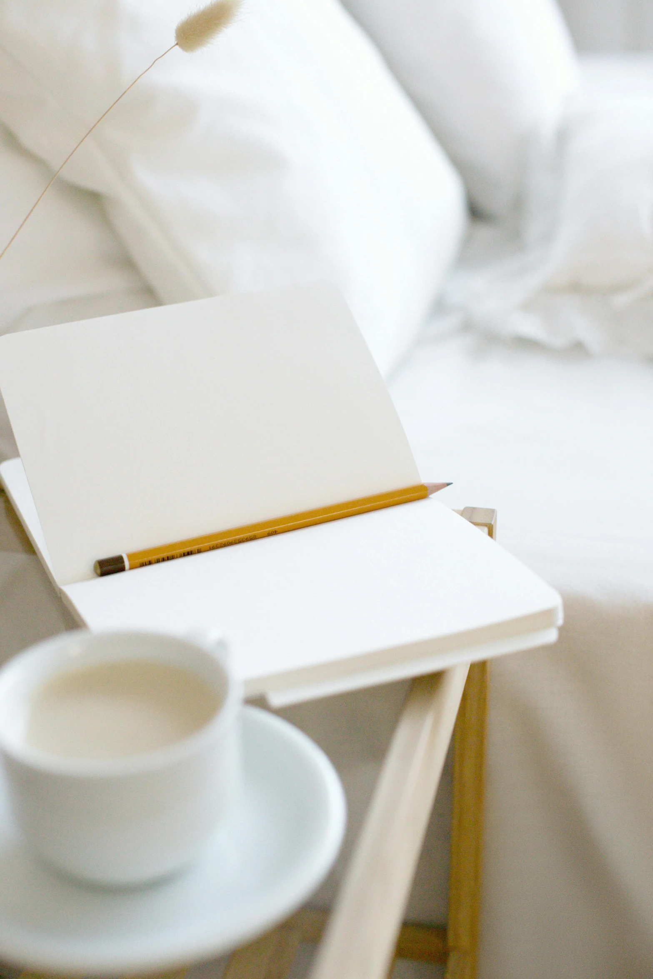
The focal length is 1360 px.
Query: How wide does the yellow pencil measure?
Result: About 0.3 inches, judging by the image.
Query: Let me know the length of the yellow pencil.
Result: Best guess, 6.6 inches.
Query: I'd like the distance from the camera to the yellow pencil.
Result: Estimated at 24.7 inches.
